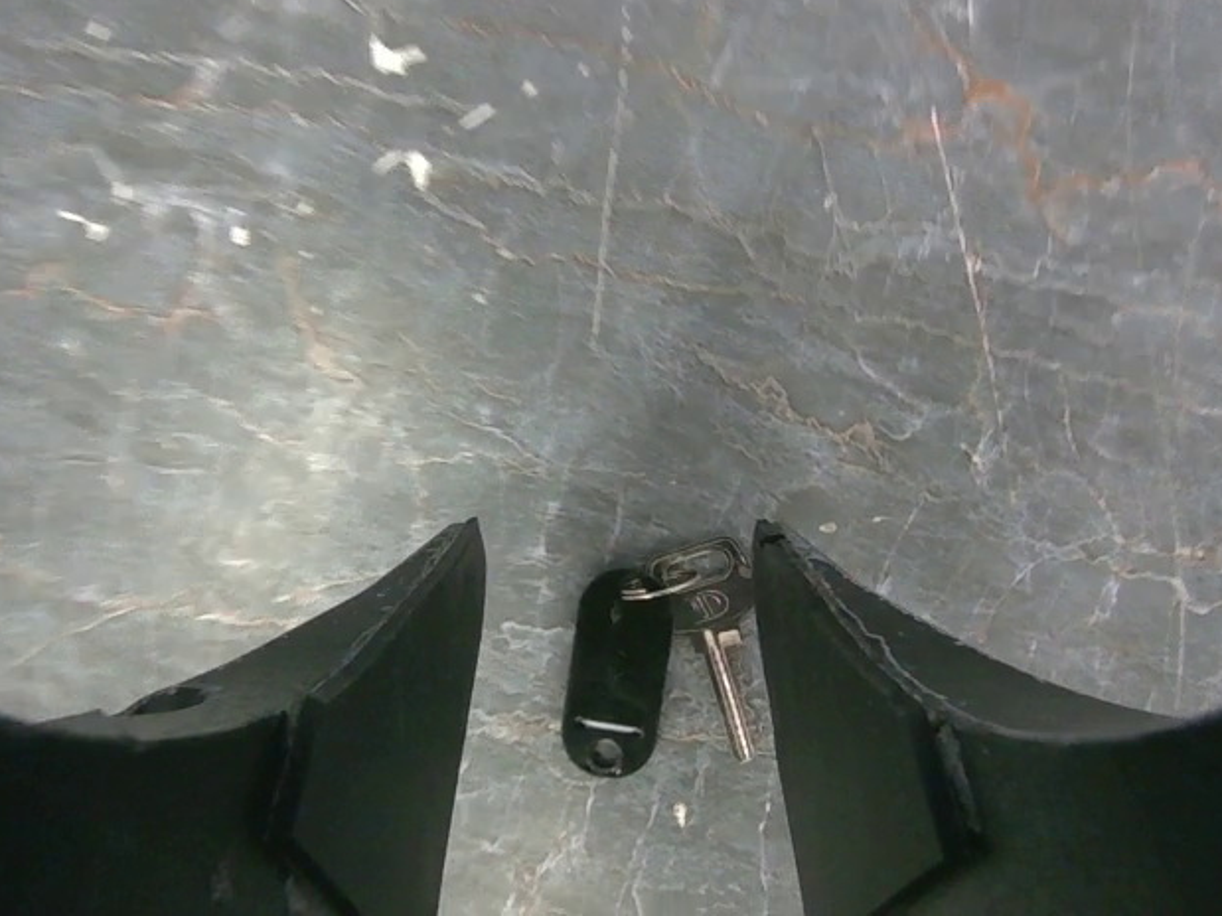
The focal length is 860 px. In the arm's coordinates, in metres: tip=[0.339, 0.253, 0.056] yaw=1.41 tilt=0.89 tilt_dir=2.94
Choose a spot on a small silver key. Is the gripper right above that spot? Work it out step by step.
Small silver key: pixel (707, 571)
Where the gripper would land: (609, 518)
Offset right in the picture ≈ 0.022 m
Offset up in the picture ≈ -0.013 m
Picture right, in the arm's axes = (cos(yaw), sin(yaw)) = (cos(1.41), sin(1.41)) = (0.160, 0.987)
Picture up, in the arm's axes = (-sin(yaw), cos(yaw)) = (-0.987, 0.160)
Move = offset right * picture right + offset up * picture up = 0.022 * (0.160, 0.987) + (-0.013) * (-0.987, 0.160) = (0.016, 0.020) m
Goal = tip + move = (0.339, 0.253) + (0.016, 0.020) = (0.355, 0.273) m
Distance to move = sqrt(0.016^2 + 0.020^2) = 0.026 m
Lined up (within 0.02 m)? 0.026 >= 0.02, so no
